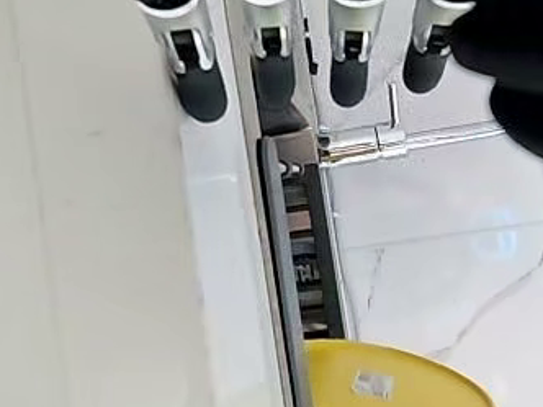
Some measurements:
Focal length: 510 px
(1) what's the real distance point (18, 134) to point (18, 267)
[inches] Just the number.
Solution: 1.9
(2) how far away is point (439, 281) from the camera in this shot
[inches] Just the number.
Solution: 27.3
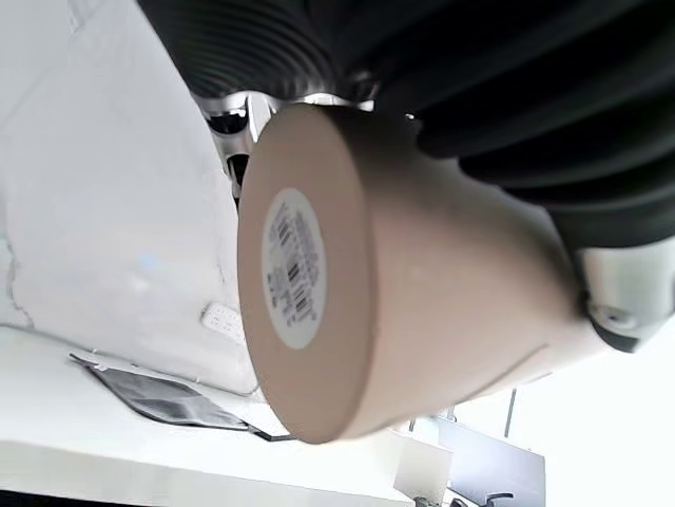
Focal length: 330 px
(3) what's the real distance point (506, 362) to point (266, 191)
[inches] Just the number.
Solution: 3.2
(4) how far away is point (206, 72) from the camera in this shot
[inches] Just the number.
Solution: 3.2
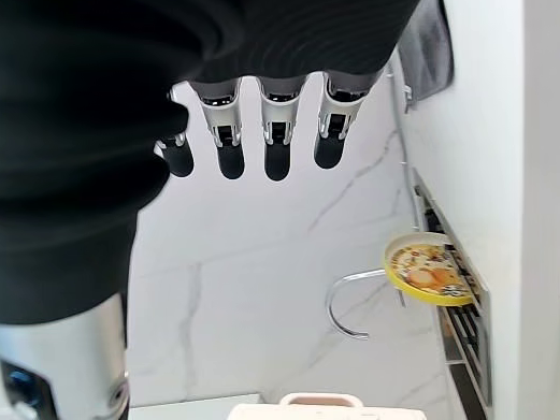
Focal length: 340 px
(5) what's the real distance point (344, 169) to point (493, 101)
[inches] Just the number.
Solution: 24.2
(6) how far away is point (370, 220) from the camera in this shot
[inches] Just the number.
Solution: 38.8
